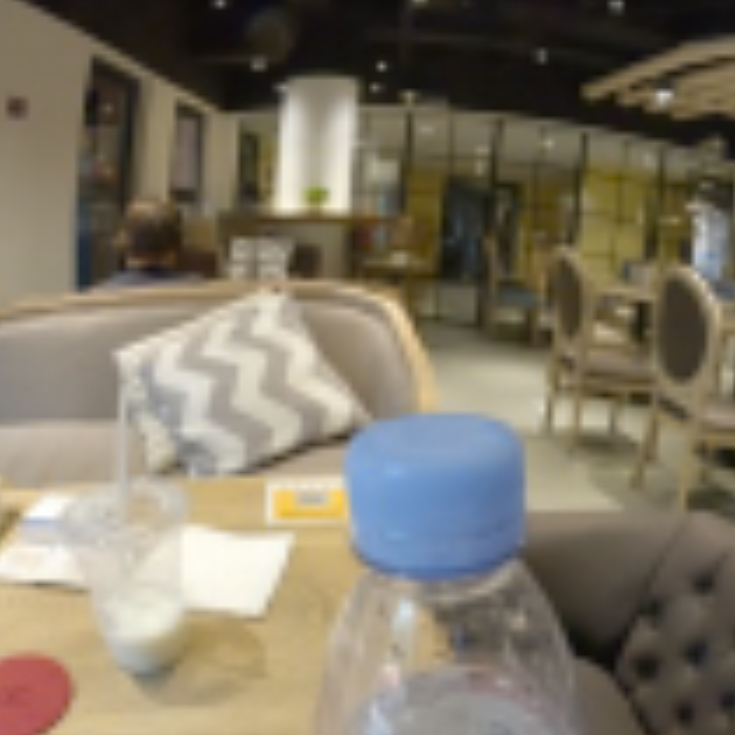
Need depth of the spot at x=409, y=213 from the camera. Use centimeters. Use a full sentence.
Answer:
The range from the camera to the spot at x=409, y=213 is 633.8 centimeters.
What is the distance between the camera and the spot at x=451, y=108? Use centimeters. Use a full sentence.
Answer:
The spot at x=451, y=108 sits 571.3 centimeters from the camera.
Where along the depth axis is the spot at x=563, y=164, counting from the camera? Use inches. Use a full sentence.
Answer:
From the viewpoint of this photo, the spot at x=563, y=164 is 244.2 inches away.
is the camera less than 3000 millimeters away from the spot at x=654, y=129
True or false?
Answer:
false
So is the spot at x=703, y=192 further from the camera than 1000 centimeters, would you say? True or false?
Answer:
false
